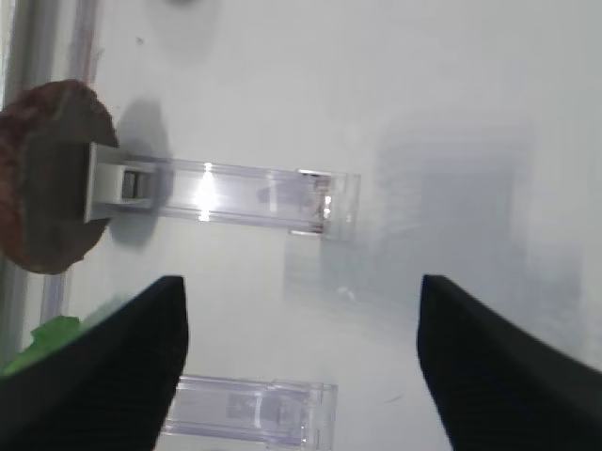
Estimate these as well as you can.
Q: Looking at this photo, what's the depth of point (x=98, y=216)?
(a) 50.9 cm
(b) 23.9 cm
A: b
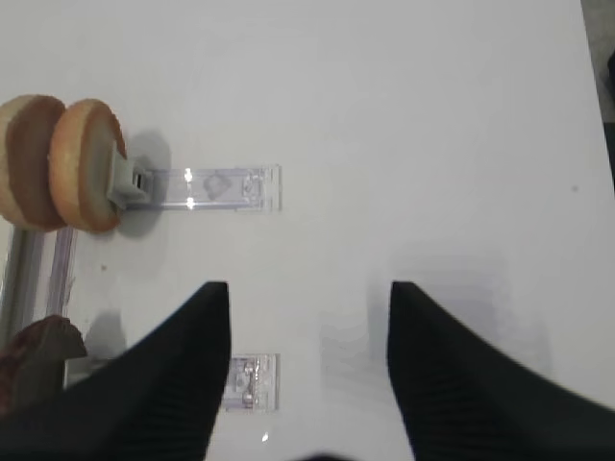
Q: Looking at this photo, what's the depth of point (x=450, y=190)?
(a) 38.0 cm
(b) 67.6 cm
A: a
